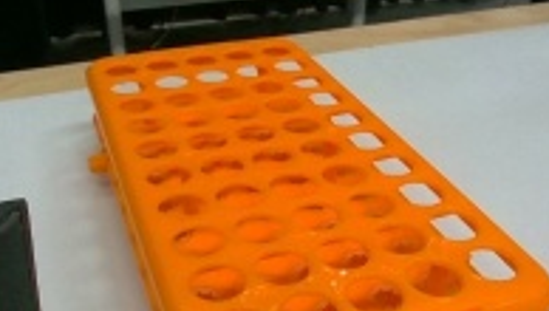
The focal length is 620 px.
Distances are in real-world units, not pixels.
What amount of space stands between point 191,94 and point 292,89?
0.053 metres

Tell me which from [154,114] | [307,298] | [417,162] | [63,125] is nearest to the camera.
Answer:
[307,298]

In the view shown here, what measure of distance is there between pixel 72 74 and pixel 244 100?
0.788 ft

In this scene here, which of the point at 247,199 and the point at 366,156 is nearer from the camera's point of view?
the point at 247,199

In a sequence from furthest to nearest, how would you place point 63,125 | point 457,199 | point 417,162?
point 63,125
point 417,162
point 457,199

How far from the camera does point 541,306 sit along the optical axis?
19.5 centimetres

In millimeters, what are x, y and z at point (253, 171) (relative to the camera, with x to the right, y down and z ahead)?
(-9, 7, 257)

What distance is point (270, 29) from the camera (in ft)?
7.524

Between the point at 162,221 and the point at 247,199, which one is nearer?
the point at 162,221

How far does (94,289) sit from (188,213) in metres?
0.060

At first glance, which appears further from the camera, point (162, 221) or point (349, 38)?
point (349, 38)

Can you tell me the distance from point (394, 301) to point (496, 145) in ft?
0.689

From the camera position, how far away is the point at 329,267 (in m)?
0.206

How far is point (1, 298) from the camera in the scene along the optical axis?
78mm

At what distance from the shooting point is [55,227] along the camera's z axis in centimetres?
29.8

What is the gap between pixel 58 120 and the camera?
0.393m

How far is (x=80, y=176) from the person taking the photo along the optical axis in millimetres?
336

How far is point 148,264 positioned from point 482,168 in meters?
0.217

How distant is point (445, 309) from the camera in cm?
18.8

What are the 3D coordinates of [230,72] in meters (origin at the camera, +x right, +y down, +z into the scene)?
(-0.024, -0.045, 0.343)

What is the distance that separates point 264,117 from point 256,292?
119 millimetres

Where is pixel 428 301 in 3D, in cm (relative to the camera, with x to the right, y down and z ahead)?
(4.9, 4.6, 19.1)

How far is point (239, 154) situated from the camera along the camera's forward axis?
0.879 ft
